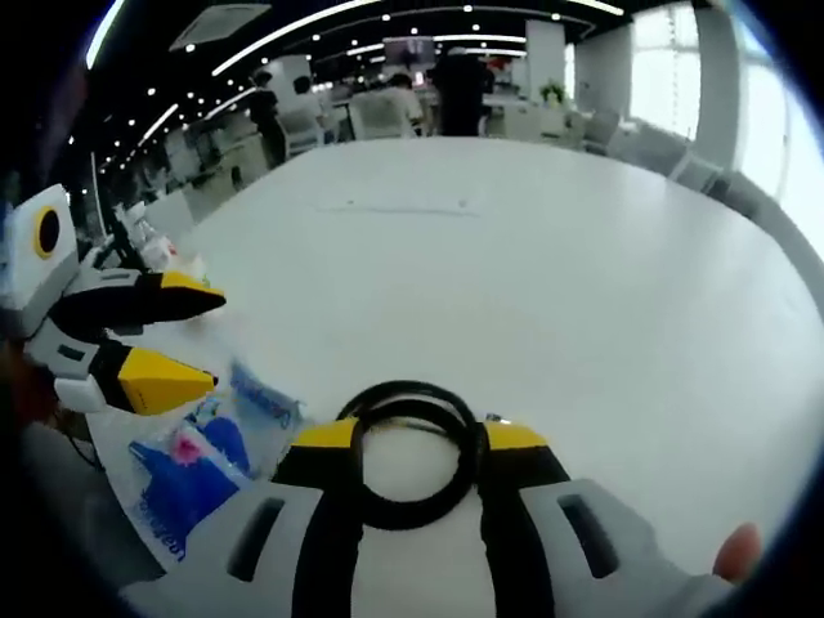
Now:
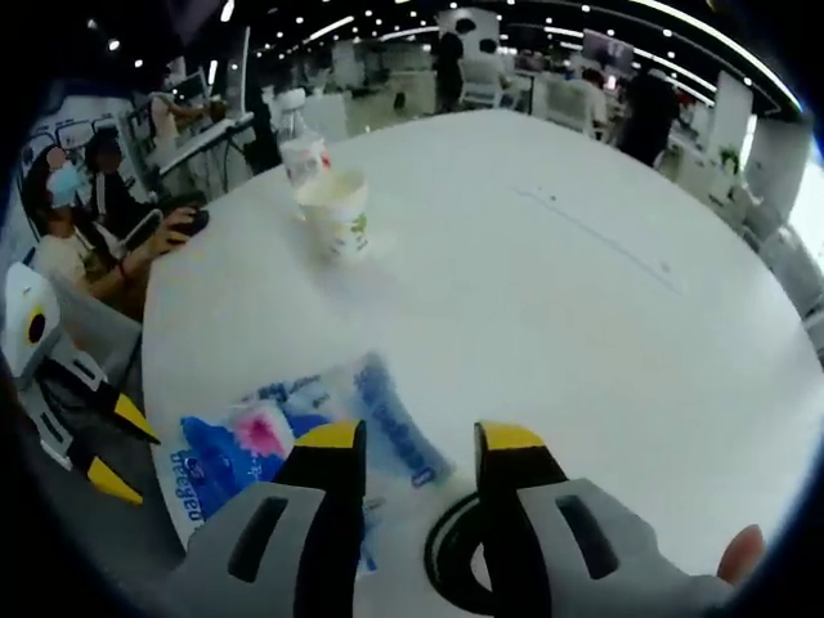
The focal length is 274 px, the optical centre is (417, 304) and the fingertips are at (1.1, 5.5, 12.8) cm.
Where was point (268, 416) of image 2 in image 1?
[190, 437]
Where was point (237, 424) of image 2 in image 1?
[170, 447]
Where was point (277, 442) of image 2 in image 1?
[206, 459]
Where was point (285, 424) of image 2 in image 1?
[205, 442]
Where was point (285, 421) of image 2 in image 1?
[204, 439]
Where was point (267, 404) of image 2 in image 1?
[188, 431]
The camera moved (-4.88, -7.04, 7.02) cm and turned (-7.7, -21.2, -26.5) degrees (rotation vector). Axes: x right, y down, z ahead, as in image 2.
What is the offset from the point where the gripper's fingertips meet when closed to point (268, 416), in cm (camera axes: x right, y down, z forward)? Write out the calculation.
Match in image 1: (190, 437)
Lens distortion: too large to triangulate
Depth by eye ≈ 15.5 cm
Right of the camera ≈ -10.1 cm
Down from the camera ≈ 7.6 cm
From the fingertips = (right, down, depth) - fingertips = (-10.1, 7.6, 15.5) - (1.1, 5.5, 12.8) = (-11.2, 2.1, 2.7) cm
Between the fingers? no
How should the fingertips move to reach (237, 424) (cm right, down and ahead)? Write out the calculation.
Match in image 1: (170, 447)
Lens distortion: too large to triangulate
Depth by eye ≈ 14.4 cm
Right of the camera ≈ -12.3 cm
Down from the camera ≈ 8.2 cm
From the fingertips = (right, down, depth) - fingertips = (-12.3, 8.2, 14.4) - (1.1, 5.5, 12.8) = (-13.4, 2.7, 1.6) cm
Between the fingers? no
